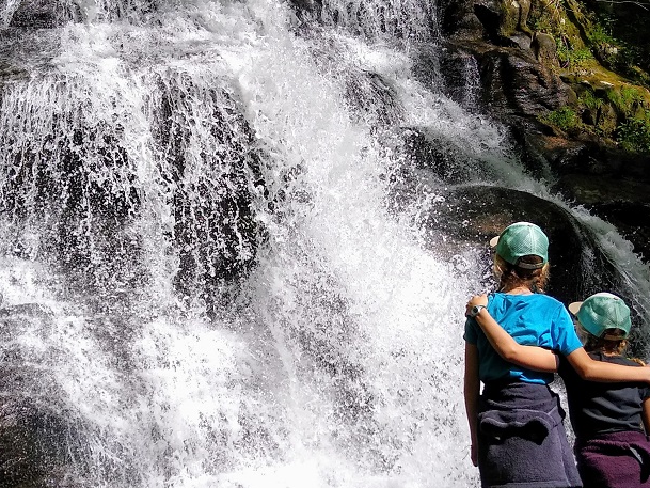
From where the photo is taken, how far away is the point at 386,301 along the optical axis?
830 centimetres

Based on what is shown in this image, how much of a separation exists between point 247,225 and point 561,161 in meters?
5.19

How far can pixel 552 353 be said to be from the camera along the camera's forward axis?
118 inches

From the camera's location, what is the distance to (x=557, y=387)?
8.24 m

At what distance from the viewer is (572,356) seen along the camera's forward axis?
9.98ft

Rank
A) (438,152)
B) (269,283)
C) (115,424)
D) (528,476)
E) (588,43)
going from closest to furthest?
(528,476) → (115,424) → (269,283) → (438,152) → (588,43)

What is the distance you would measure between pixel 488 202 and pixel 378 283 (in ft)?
5.22

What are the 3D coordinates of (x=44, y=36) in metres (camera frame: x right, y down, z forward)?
(-3.80, -2.79, 11.31)

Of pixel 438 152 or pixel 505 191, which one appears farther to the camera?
pixel 438 152

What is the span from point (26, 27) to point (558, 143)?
25.4 feet

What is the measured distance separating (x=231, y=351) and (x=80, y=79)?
398cm

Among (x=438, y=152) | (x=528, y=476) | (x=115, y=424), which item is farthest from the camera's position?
(x=438, y=152)

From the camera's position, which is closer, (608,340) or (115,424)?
(608,340)

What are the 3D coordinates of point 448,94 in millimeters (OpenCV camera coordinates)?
(1967, -2356, 13406)

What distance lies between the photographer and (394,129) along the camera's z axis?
447 inches

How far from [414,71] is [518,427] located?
1135 cm

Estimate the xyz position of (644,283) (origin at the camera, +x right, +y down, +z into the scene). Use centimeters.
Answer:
(395, 50, 1032)

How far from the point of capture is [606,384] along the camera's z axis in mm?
3093

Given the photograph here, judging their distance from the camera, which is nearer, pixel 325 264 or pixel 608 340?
pixel 608 340

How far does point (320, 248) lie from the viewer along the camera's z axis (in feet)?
29.7

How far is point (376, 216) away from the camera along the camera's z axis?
9.47 m

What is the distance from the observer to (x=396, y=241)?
351 inches

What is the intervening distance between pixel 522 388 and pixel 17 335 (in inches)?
201
